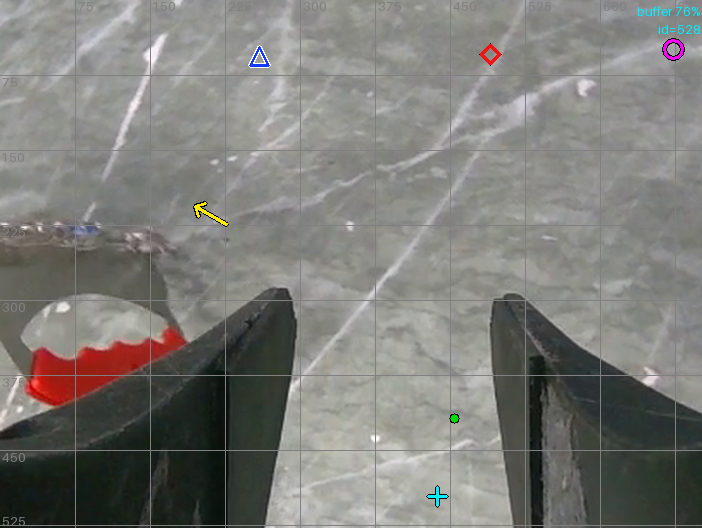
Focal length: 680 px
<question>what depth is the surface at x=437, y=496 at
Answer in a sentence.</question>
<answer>In camera coordinates, the surface at x=437, y=496 has a depth of 318mm.</answer>
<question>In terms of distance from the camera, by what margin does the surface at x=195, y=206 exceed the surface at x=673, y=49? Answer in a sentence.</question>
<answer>From the camera, the surface at x=195, y=206 is more distant than the surface at x=673, y=49 by 73mm.</answer>
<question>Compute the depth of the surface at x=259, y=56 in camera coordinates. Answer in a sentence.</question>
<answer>In camera coordinates, the surface at x=259, y=56 has a depth of 401mm.</answer>
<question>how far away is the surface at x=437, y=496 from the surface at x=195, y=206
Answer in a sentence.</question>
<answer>The surface at x=437, y=496 lies at a distance from the surface at x=195, y=206 of about 204mm.</answer>
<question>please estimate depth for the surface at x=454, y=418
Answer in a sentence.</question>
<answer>Seen from the camera, the surface at x=454, y=418 lies at a depth of 322mm.</answer>
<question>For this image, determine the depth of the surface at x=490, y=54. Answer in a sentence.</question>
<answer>The distance between the camera and the surface at x=490, y=54 comes out to 353mm.</answer>
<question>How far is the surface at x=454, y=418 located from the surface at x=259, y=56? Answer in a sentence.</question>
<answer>The vector from the surface at x=454, y=418 to the surface at x=259, y=56 has a length of 235mm.</answer>
